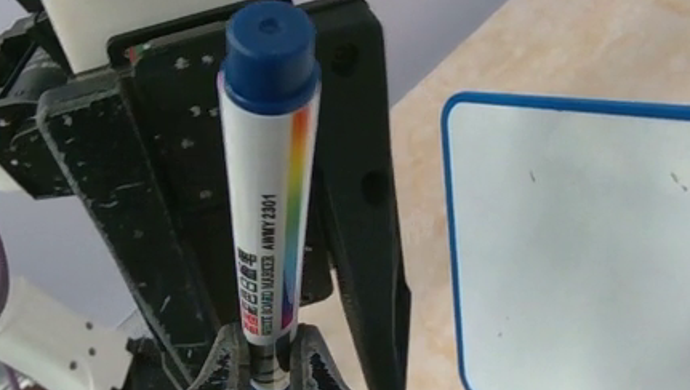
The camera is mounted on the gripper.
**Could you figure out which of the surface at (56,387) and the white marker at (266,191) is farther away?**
The surface at (56,387)

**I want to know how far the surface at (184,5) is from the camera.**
16.9 cm

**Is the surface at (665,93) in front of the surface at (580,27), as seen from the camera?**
Yes

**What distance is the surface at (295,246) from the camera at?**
9.7 cm

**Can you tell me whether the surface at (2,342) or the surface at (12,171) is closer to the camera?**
The surface at (12,171)

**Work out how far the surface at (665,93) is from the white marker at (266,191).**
54.8 cm

